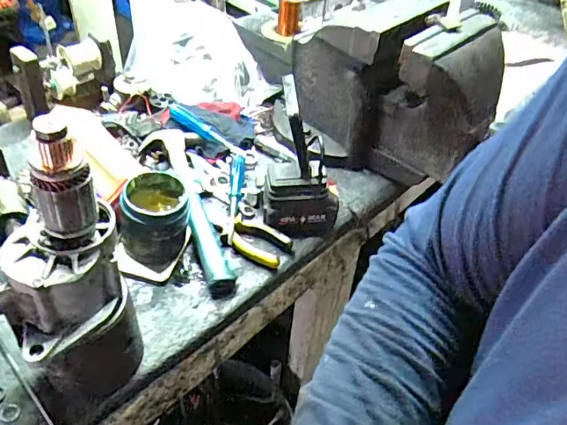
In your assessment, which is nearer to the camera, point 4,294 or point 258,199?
point 4,294

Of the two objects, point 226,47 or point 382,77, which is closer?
point 382,77

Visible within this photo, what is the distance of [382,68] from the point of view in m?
0.780

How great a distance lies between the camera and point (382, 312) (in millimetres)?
322

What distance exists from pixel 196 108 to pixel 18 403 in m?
0.553

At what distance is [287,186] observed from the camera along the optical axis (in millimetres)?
728

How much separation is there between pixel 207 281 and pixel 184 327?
2.96 inches

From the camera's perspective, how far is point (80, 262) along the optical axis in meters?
0.465

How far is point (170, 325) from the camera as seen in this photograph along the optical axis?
652 mm

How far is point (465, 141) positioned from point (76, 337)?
2.029 ft

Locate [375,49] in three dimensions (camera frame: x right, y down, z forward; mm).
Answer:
(139, -245, 743)

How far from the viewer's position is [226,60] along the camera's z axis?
0.949m

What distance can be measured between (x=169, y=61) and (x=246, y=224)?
18.31 inches

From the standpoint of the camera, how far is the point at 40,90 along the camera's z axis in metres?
0.875

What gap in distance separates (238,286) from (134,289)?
0.473 ft

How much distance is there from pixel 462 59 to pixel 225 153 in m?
0.416

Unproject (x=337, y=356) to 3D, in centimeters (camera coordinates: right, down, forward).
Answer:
(3.5, 9.3, 32.0)

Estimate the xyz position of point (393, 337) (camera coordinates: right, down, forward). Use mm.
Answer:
(70, 79, 312)

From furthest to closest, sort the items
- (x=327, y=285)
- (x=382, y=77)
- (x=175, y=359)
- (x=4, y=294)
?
(x=327, y=285) → (x=382, y=77) → (x=175, y=359) → (x=4, y=294)

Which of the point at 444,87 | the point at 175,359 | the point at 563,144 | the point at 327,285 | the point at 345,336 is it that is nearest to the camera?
the point at 563,144

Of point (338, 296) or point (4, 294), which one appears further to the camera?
point (338, 296)

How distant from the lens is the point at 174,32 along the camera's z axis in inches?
41.31

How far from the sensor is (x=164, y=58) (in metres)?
1.037
